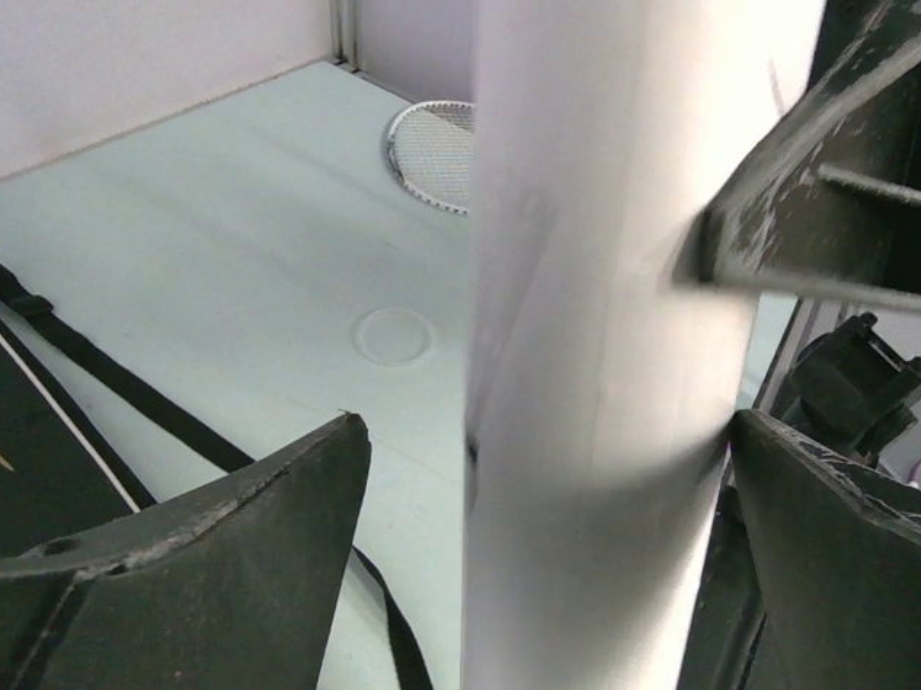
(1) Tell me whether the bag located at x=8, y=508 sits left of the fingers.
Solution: yes
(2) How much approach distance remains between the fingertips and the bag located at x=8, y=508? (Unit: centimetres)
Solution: Estimated 8.8 cm.
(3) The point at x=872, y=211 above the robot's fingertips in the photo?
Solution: Yes.
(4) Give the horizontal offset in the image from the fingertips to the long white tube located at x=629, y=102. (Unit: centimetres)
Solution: It comes to 1.5 cm to the right.
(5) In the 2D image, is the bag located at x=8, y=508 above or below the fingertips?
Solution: The bag located at x=8, y=508 appears below the fingertips in the 2D image.
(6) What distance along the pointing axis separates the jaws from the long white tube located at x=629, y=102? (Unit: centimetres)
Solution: 1.4 cm from the fingertips.
